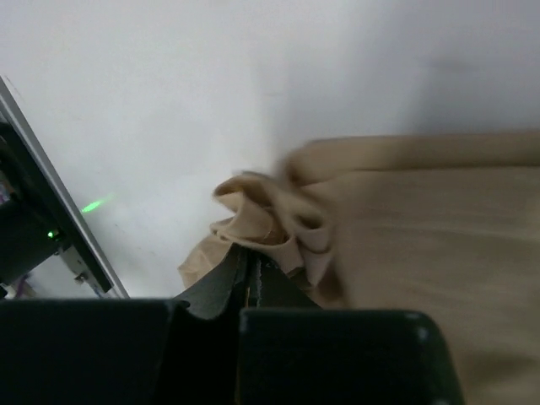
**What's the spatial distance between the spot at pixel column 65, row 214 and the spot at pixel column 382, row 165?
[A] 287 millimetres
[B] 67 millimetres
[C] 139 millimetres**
[A] 287 millimetres

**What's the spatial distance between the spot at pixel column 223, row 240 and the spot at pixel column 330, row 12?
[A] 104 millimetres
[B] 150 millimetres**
[A] 104 millimetres

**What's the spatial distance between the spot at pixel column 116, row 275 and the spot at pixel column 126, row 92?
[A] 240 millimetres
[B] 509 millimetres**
[A] 240 millimetres

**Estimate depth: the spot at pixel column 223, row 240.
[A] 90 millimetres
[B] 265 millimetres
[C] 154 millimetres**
[C] 154 millimetres

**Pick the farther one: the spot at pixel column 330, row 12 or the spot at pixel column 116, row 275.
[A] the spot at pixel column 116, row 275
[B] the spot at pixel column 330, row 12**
[A] the spot at pixel column 116, row 275

